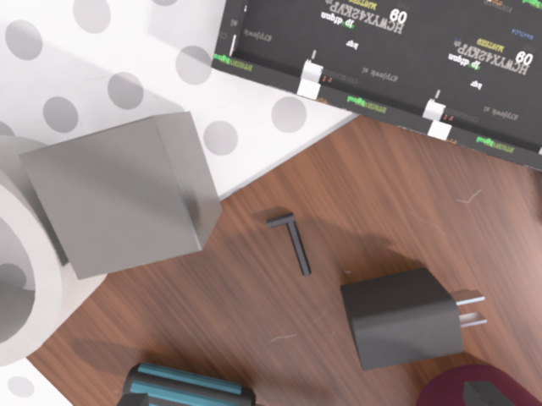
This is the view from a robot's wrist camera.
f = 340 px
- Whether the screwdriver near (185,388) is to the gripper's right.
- No.
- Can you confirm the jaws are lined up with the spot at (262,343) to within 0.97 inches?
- No.
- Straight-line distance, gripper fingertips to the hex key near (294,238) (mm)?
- 84 millimetres.
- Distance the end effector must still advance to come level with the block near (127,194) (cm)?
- 3 centimetres.
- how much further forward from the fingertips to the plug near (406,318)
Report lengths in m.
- 0.05 metres.
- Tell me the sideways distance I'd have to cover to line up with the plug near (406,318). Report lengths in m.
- Right by 0.05 metres.
